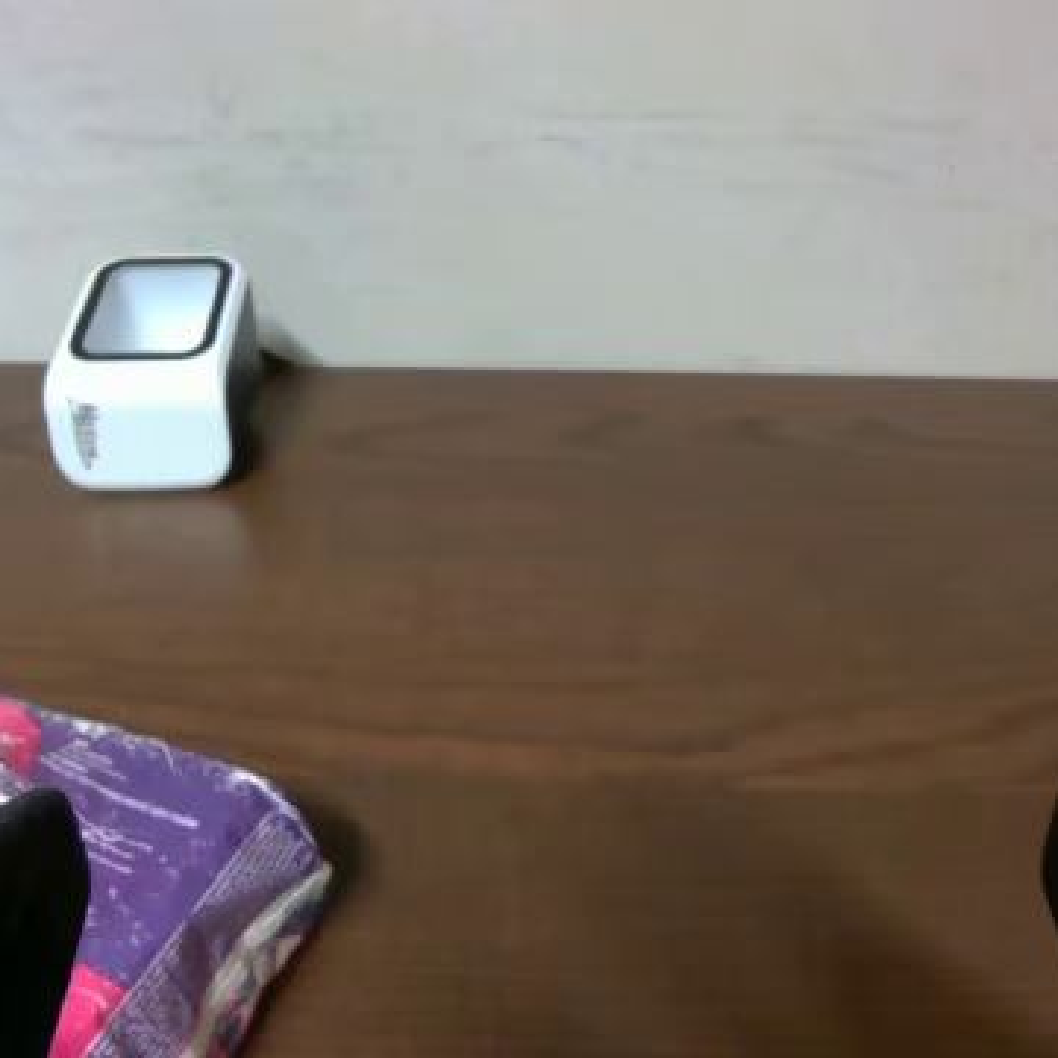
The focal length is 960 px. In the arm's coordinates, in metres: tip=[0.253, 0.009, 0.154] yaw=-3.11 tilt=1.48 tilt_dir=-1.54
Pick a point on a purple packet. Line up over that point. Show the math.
Purple packet: at (210, 871)
Spot straight below the gripper: below the image
Offset right in the image ≈ -0.080 m
Offset up in the image ≈ 0.086 m
Image right, in the arm's axes = (cos(yaw), sin(yaw)) = (cos(-3.11), sin(-3.11)) = (-1.000, -0.032)
Image up, in the arm's axes = (-sin(yaw), cos(yaw)) = (0.032, -1.000)
Move = offset right × image right + offset up × image up = -0.080 × (-1.000, -0.032) + 0.086 × (0.032, -1.000) = (0.083, -0.083) m
New position = tip + move = (0.253, 0.009) + (0.083, -0.083) = (0.336, -0.074) m
Length of the move = √(0.083² + (-0.083)²) = 0.117 m
Lined up to begin with (within 0.02 m)? 0.117 ≥ 0.02, so no
